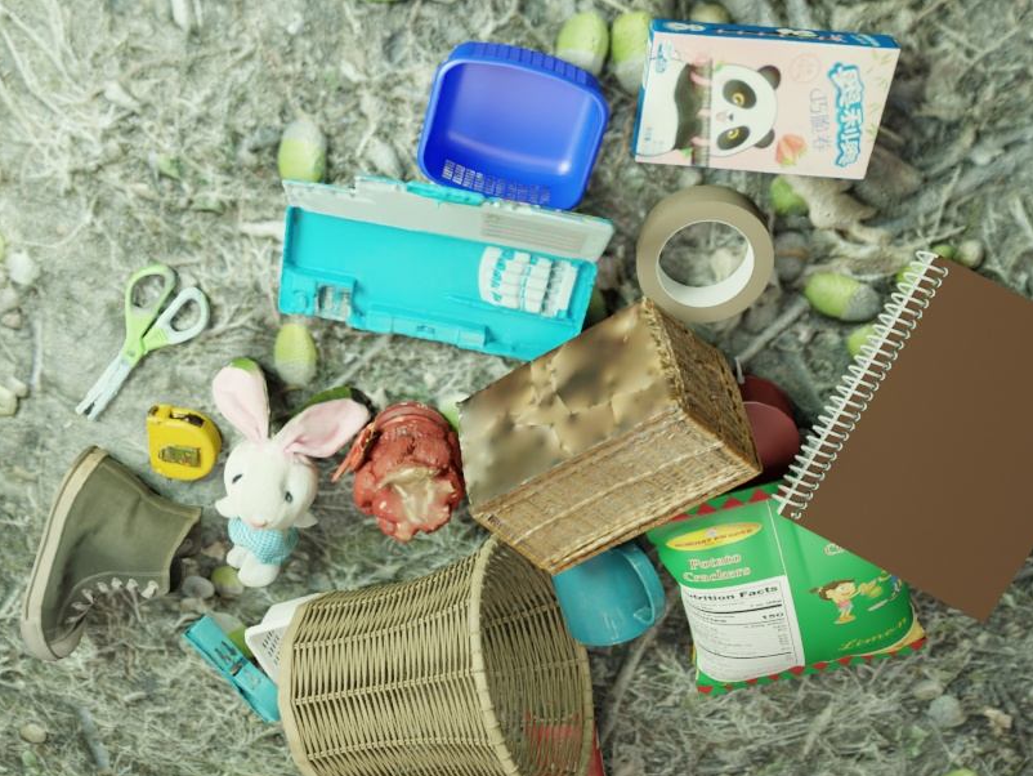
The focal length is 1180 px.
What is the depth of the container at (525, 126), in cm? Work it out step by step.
Opposite edges: (429, 99), (601, 142)
Physical span across the line of sight ≈ 11.9 cm
Apparent span = sqrt((601 - 429)^2 + (142 - 99)^2) = 177 px
Distance = focal length * physical span / apparent span = 1180 * 11.9 / 177 = 79.3 cm
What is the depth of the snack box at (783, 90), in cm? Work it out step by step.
Opposite edges: (640, 88), (884, 109)
Physical span across the line of sight ≈ 16.0 cm
Apparent span = sqrt((884 - 640)^2 + (109 - 88)^2) = 245 px
Distance = focal length * physical span / apparent span = 1180 * 16.0 / 245 = 77.1 cm
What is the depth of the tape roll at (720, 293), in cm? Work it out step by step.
Opposite edges: (703, 184), (703, 324)
Physical span across the line of sight ≈ 9.9 cm
Apparent span = 324 - 184 = 140 px
Distance = focal length * physical span / apparent span = 1180 * 9.9 / 140 = 83.4 cm
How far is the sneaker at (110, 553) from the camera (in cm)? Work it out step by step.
Opposite edges: (126, 467), (46, 660)
Physical span across the line of sight ≈ 18.7 cm
Apparent span = sqrt((126 - 46)^2 + (660 - 467)^2) = 209 px
Distance = focal length * physical span / apparent span = 1180 * 18.7 / 209 = 105.6 cm
